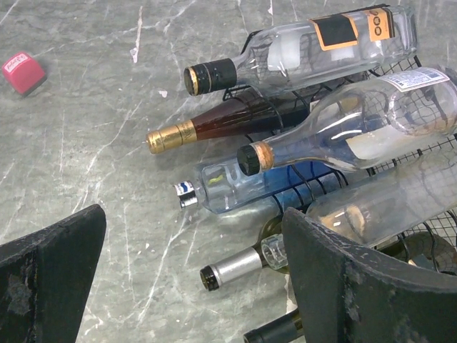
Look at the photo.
is the small pink block at pixel (24, 74) left or right of the black cap at pixel (247, 156) in this picture?
Answer: left
Would you say the small pink block at pixel (24, 74) is narrower than 1.8 centimetres? Write 1 for yes and 0 for no.
Answer: 0
Down or up in the picture: which way must the black cap at pixel (247, 156) go to end up at the small pink block at pixel (24, 74)?
Answer: up
